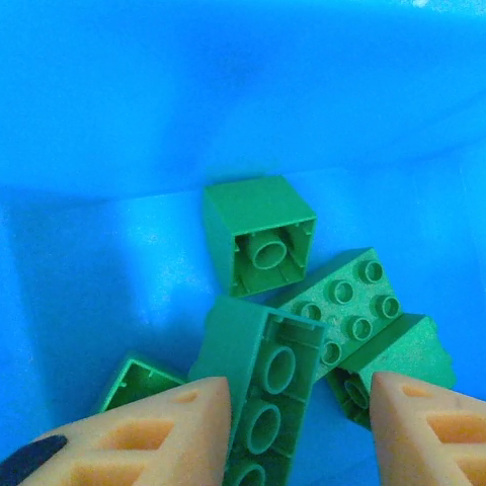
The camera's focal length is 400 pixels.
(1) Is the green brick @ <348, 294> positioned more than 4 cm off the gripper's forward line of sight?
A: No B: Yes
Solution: A: No
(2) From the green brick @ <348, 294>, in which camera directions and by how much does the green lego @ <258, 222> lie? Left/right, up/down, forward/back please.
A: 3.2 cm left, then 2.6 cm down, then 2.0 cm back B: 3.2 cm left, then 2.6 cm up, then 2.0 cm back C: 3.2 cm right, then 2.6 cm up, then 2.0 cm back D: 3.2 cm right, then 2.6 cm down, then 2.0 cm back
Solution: B: 3.2 cm left, then 2.6 cm up, then 2.0 cm back
